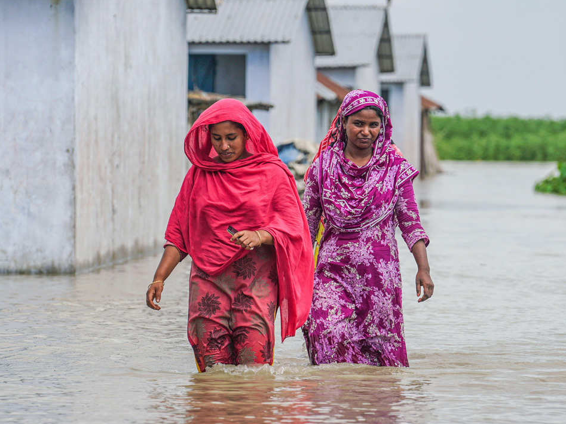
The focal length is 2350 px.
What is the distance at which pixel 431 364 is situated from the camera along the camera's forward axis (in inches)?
547

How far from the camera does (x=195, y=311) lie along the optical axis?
39.3 ft

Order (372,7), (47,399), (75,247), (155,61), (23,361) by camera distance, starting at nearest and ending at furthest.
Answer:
(47,399) → (23,361) → (75,247) → (155,61) → (372,7)

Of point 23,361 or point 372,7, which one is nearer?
point 23,361

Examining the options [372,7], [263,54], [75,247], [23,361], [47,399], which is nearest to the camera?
[47,399]

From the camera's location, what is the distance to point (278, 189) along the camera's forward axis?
12078mm

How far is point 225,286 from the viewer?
11973 millimetres

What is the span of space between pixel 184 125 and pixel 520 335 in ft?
56.1

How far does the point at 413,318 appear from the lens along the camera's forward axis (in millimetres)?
18223

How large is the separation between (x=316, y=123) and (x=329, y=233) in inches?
1973

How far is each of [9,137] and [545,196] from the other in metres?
37.9

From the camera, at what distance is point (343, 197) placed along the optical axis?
12.5 meters

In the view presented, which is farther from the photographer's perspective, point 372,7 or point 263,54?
point 372,7

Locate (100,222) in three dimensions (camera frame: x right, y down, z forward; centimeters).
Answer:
(-195, 11, 2513)

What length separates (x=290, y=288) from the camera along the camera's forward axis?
12.1 meters

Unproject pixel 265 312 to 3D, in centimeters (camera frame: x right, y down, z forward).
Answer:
(-9, 51, 1201)

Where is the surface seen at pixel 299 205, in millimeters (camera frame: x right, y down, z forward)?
(84, -33, 12234)

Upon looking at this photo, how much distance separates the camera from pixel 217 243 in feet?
38.9

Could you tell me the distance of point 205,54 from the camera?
153 feet

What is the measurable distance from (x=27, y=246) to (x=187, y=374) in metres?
10.7

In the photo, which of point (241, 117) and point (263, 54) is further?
point (263, 54)

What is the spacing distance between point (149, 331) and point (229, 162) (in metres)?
4.63

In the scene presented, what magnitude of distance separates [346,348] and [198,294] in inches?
41.4
